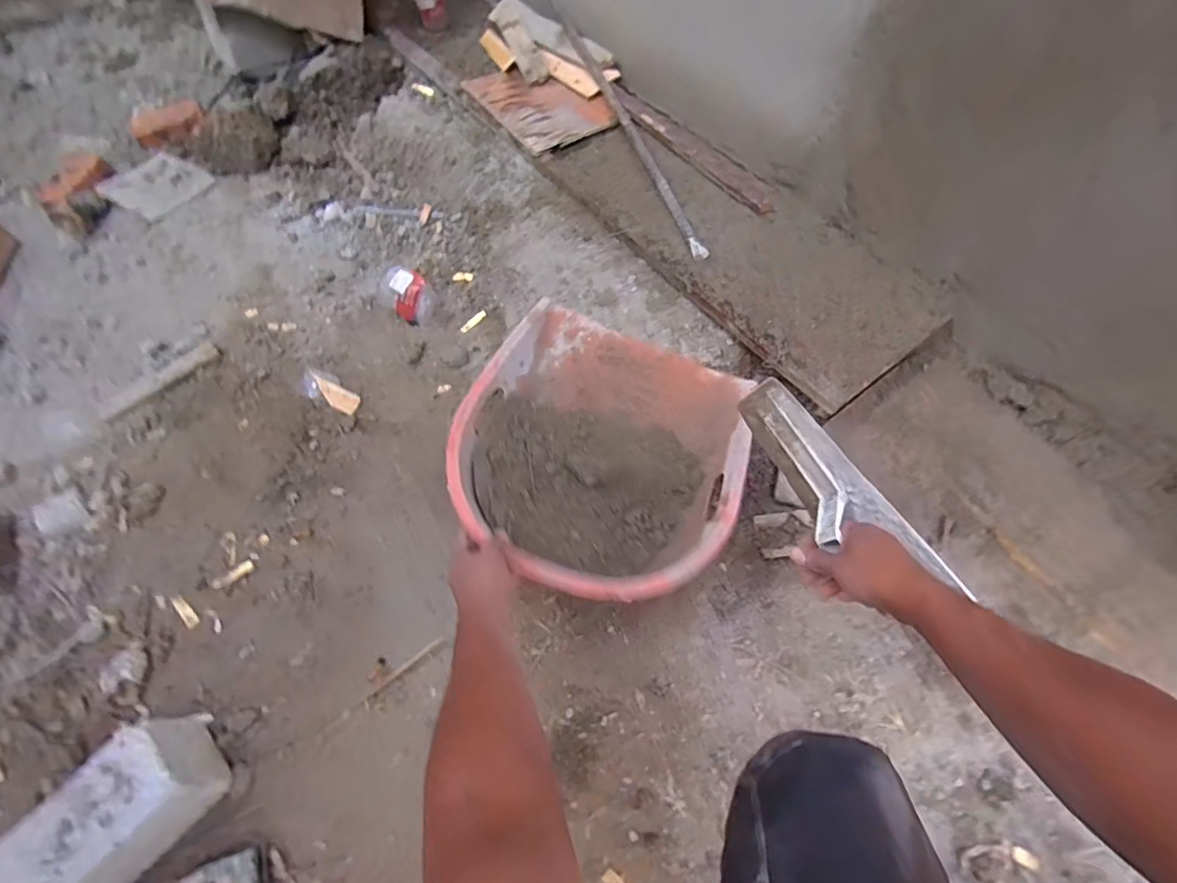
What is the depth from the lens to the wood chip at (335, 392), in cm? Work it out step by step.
Edge pixels: (309, 374), (360, 404)
Actual span across the line of sight ≈ 10.4 cm
Span in pixels = √((360 - 309)² + (404 - 374)²) = 59 px
Focal length ≈ 530 px
Depth = focal length · actual span / span in pixels = 530 · 10.4 / 59 = 93.4 cm
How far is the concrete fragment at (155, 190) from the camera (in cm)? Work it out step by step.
Edge pixels: (95, 189), (214, 179)
Actual span across the line of sight ≈ 26.9 cm
Span in pixels = √((214 - 95)² + (189 - 179)²) = 119 px
Depth = focal length · actual span / span in pixels = 530 · 26.9 / 119 = 119.8 cm
